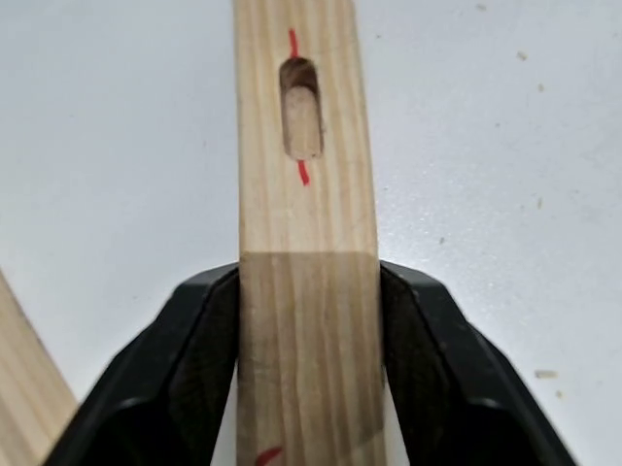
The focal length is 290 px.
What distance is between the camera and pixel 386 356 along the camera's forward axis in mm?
86

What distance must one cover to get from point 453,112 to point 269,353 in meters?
0.101

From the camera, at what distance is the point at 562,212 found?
99 mm

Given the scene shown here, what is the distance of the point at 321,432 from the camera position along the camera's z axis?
0.079 meters

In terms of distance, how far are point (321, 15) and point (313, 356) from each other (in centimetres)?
10.9

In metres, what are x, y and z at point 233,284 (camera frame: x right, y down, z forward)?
(-0.022, 0.010, 0.083)

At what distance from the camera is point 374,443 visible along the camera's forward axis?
79 mm

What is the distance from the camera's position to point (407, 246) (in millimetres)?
102

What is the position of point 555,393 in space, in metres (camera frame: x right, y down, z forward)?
(0.078, 0.045, 0.093)

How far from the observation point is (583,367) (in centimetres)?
9.3

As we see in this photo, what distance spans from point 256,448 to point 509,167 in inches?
4.62

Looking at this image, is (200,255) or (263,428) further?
(200,255)

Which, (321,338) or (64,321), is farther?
(64,321)

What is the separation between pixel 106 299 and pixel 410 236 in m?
0.110

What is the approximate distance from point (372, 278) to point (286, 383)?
38 mm

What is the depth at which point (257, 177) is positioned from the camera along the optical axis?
0.090m

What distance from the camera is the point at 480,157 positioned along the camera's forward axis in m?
0.101

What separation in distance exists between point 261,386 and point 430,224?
74 millimetres

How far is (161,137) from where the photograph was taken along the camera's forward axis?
111mm

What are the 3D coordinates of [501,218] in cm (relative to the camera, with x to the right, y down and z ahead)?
(6.3, -1.1, 9.9)

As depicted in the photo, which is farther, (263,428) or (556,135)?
(556,135)
